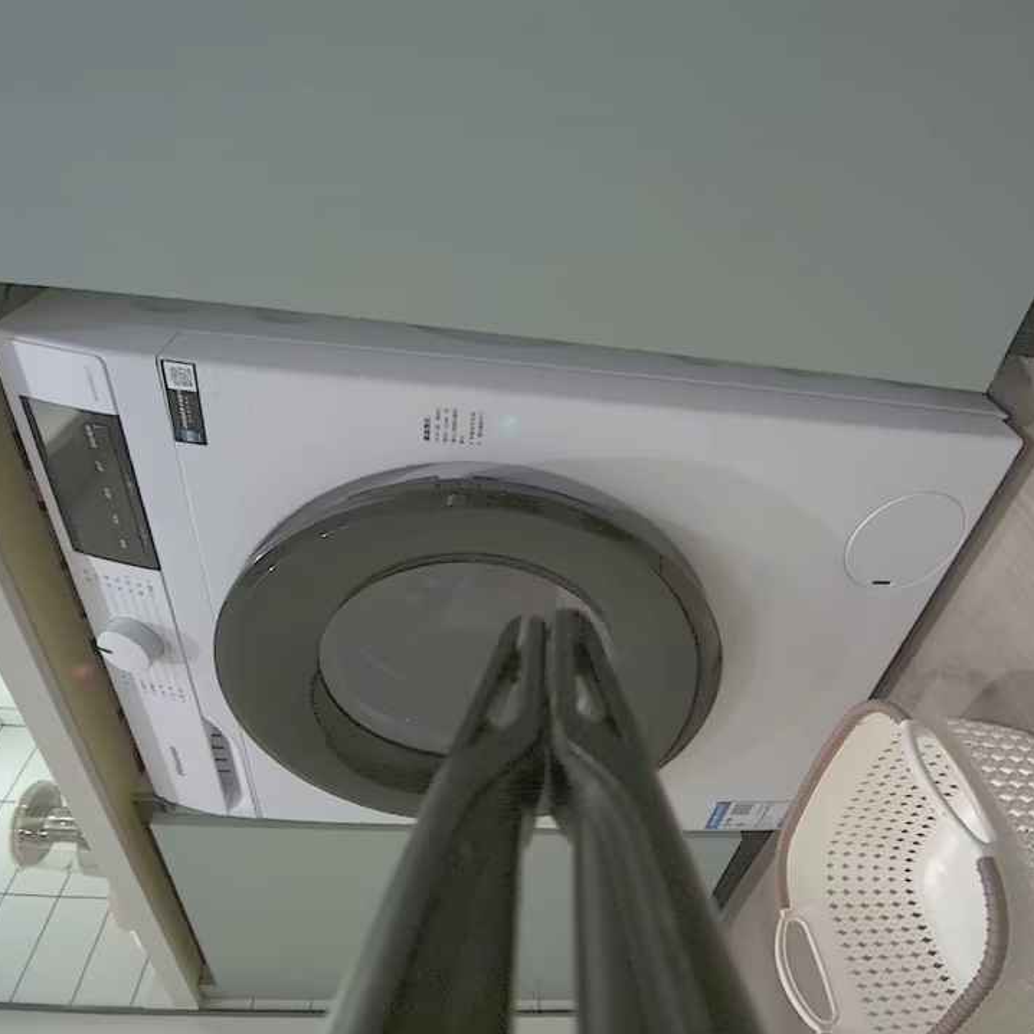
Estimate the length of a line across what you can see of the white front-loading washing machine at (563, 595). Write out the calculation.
Actual span ≈ 81.9 cm
Endpoints: (61, 543), (907, 632)
Span in the image = √((907 - 61)² + (632 - 543)²) = 851 px
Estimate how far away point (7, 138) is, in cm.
43.1
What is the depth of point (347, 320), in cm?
53.4
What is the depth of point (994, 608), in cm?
67.1
